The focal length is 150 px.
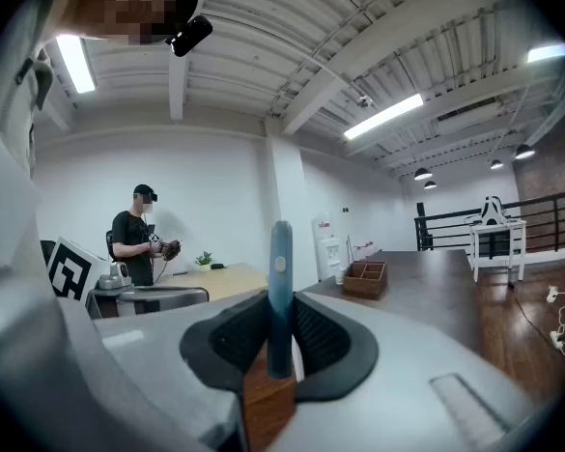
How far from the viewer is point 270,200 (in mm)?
2078

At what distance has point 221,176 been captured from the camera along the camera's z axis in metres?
1.728

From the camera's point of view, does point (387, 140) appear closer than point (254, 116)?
No

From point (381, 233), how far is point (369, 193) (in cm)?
123.3

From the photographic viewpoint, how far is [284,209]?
76.25 inches

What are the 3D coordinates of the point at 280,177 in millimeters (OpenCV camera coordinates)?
(-25, -669, 1933)

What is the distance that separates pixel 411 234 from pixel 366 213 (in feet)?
12.259

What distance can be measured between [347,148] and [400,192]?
3.757 m

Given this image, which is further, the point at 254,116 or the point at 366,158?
the point at 366,158

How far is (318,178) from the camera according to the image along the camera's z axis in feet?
8.585

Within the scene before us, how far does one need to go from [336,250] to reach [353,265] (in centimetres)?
163.2

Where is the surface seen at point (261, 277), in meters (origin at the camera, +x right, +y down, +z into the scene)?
(-0.169, 0.415, 1.130)

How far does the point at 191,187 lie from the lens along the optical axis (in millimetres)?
1536

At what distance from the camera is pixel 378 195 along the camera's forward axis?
3819 mm

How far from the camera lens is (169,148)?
1377mm

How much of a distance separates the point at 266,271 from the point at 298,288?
52.6 cm

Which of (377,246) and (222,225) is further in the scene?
(377,246)

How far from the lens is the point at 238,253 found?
1808mm

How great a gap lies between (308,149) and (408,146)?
3.032 metres

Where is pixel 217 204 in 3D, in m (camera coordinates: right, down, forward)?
(-0.799, -0.266, 1.696)

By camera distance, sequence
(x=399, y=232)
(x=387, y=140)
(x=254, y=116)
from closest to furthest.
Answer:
(x=254, y=116), (x=387, y=140), (x=399, y=232)

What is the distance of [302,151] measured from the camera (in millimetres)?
2466

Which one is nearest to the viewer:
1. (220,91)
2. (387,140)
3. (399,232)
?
(220,91)
